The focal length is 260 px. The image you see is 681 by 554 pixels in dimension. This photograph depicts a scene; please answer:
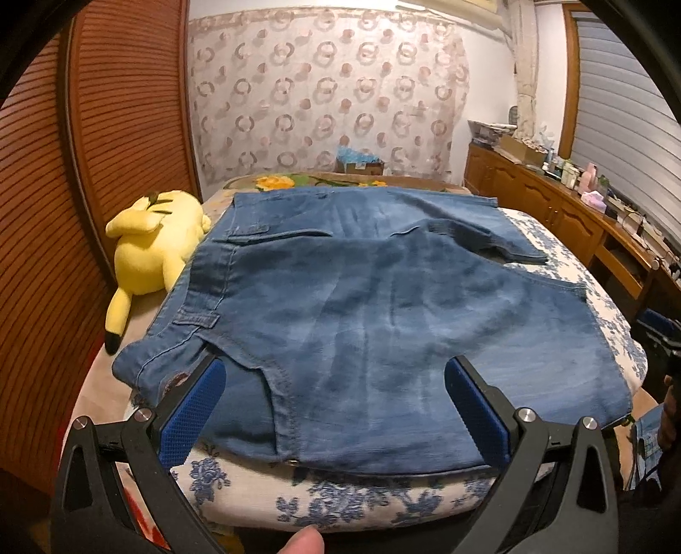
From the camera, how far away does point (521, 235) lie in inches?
15.74

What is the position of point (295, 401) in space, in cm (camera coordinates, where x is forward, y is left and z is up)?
(16.5, 2.6, -7.7)

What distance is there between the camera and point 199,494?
117mm

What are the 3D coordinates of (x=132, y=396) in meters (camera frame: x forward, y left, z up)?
(0.167, 0.179, -0.097)

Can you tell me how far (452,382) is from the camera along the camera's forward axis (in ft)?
0.32

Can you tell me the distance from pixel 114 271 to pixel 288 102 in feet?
5.69

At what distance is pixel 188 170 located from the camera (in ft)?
3.35

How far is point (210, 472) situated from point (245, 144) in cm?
217.1

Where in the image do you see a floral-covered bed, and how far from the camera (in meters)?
[349,503], 0.124 meters

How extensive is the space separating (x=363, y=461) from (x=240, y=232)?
1.084 ft

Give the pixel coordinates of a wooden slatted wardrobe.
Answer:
[107,149]

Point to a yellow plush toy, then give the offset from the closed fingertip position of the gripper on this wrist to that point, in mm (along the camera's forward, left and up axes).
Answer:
(158,239), offset (365, 401, 145)

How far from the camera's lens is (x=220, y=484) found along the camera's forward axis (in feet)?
0.42

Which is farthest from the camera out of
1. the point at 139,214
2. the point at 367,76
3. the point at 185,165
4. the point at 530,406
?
the point at 367,76

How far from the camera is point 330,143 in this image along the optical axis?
1.86 meters

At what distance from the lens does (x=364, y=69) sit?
1.48 meters

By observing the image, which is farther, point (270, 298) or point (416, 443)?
point (270, 298)

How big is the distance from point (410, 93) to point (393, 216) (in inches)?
75.95

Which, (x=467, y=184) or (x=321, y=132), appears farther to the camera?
(x=467, y=184)

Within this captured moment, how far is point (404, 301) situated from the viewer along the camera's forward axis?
242mm
